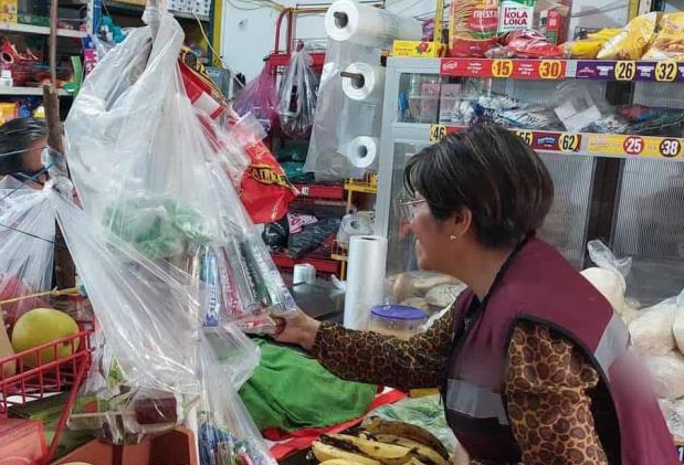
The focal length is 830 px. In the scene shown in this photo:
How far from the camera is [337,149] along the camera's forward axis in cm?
445

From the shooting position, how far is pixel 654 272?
313 centimetres

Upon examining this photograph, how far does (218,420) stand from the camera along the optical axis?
5.29ft

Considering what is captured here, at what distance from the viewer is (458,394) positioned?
170 centimetres

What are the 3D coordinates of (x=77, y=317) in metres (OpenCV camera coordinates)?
(-0.50, 0.16, 1.52)

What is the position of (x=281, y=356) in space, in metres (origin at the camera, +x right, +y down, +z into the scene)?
(-0.22, 0.45, 2.97)

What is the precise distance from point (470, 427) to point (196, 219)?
0.71m

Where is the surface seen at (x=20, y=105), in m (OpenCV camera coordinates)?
(-1.93, -0.76, 4.85)

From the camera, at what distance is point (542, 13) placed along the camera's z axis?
3184mm

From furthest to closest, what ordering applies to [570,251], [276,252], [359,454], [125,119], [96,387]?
[276,252], [570,251], [359,454], [125,119], [96,387]

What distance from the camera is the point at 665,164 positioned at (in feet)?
10.0

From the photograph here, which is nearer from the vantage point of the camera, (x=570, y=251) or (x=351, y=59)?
(x=570, y=251)

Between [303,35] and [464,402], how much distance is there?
4380 millimetres

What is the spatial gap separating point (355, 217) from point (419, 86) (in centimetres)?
121

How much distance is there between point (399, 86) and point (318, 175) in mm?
1467

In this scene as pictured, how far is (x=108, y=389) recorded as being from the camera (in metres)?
1.31

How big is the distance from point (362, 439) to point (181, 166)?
0.97m

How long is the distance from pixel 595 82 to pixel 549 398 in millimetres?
2033

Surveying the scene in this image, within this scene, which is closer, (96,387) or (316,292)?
(96,387)

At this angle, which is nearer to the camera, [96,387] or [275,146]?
[96,387]

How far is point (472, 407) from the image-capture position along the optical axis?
1.67 metres

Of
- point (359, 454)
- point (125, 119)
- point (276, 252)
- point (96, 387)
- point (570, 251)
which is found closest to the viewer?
point (96, 387)

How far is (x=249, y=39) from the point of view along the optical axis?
5921 millimetres
